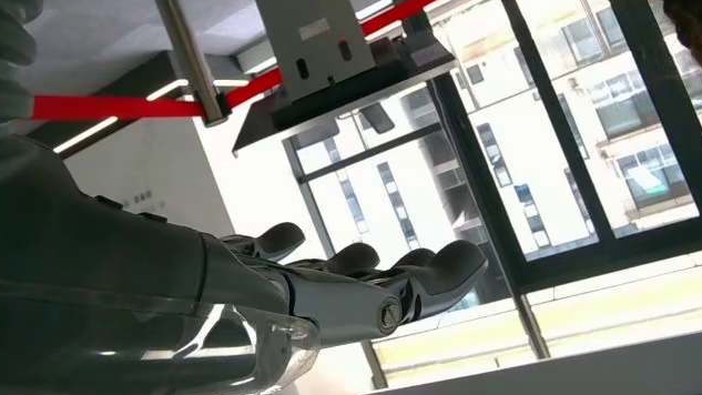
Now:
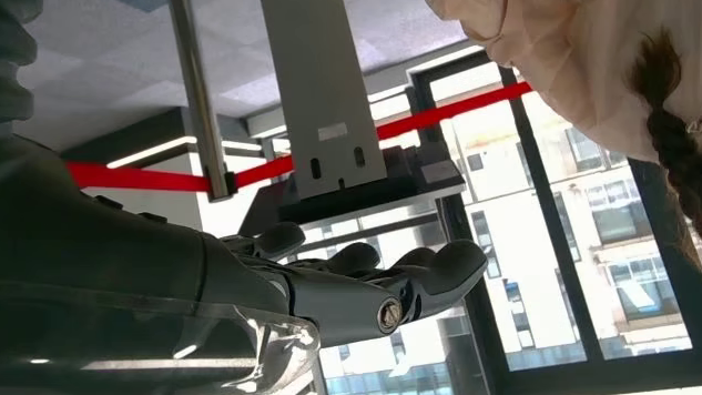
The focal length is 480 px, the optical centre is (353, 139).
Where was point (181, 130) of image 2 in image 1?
[171, 73]
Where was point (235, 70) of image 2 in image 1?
[215, 3]
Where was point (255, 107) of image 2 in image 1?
[243, 41]
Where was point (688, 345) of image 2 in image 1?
[695, 214]
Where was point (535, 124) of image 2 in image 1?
[531, 25]
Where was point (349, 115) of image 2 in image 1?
[330, 12]
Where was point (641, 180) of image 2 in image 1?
[641, 59]
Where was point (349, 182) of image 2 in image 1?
[339, 77]
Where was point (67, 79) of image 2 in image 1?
[44, 35]
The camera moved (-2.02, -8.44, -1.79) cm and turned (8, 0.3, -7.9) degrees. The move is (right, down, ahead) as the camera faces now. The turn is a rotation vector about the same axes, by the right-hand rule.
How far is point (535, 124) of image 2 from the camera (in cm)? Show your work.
Same point in image 1: (531, 25)
Lens distortion: small
With the camera's turn undone = (531, 25) rotated by (-8, -0.3, 7.9) degrees = (534, 119)
Disparity in y = 119 - 124 = -5 px, too small to triangulate
Estimated depth ≈ 334.3 cm
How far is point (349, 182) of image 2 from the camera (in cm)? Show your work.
Same point in image 1: (339, 77)
Lens distortion: small
With the camera's turn undone = (339, 77) rotated by (-8, -0.3, 7.9) degrees = (341, 143)
Disparity in y = 143 - 182 = -39 px
Pixels from centre = 143 - 139 = 4 px
Depth = (focal length * move down - pixels from centre * move ahead) / disparity = (480 * (-8.44) - 4 * (-1.79)) / (-39) = (-4051.2 - (-7.16)) / (-39) = -4044.04 / (-39) = 103.7 cm
